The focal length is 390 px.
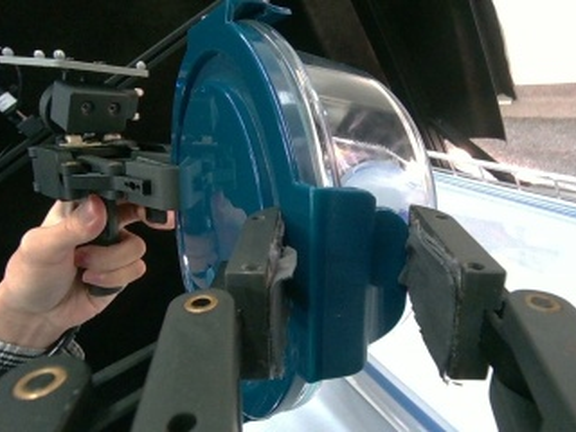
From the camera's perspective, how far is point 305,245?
91mm

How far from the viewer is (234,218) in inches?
6.72

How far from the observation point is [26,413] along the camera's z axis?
50mm

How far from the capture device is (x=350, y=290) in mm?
93

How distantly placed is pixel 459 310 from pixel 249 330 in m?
0.04

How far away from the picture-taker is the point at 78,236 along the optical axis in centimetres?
24.9

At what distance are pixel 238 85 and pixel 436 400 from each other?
139 mm

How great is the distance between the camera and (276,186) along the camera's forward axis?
0.333 ft

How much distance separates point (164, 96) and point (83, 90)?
3.012 ft

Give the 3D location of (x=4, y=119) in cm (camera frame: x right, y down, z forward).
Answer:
(-66.7, -22.8, 96.1)

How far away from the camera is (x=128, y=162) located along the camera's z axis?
223 millimetres

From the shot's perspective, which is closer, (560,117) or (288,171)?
(288,171)

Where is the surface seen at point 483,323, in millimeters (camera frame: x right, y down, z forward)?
(36, 20, 70)

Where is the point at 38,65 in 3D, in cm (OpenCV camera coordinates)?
(-15.2, -9.2, 24.7)

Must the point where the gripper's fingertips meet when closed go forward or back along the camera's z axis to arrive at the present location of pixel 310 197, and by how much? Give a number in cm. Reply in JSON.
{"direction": "back", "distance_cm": 2.5}

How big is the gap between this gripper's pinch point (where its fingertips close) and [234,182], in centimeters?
6.6

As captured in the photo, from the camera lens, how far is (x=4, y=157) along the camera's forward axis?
3.144ft

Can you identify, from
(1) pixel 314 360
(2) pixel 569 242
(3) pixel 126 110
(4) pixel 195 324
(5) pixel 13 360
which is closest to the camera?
(4) pixel 195 324

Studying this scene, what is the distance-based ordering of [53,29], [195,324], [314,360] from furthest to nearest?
[53,29] > [314,360] > [195,324]

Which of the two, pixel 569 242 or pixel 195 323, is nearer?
pixel 195 323

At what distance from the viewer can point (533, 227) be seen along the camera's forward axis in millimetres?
182

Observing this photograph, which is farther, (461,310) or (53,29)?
(53,29)

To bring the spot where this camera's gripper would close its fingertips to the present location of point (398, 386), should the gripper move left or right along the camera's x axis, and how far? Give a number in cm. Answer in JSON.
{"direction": "right", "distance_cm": 3.1}

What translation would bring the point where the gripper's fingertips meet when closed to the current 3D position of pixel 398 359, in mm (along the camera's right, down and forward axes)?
(33, 57, 58)

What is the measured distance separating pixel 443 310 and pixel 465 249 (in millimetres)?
13

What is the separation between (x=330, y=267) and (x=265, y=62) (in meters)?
0.06

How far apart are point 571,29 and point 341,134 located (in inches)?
69.66
